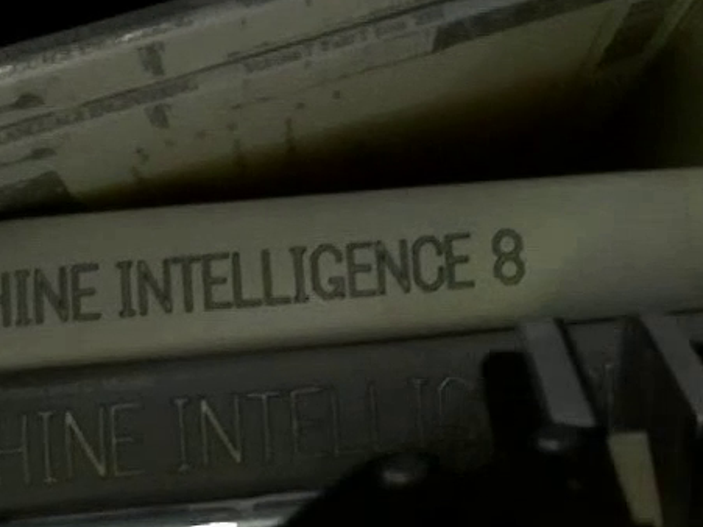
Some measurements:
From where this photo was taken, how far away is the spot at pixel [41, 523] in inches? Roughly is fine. The spot at pixel [41, 523] sits about 11 in away.
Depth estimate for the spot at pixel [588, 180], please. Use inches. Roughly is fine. That's 12 in.
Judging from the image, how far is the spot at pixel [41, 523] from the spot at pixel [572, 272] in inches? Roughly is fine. It comes to 6 in.
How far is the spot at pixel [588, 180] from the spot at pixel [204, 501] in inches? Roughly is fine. Just about 5 in.
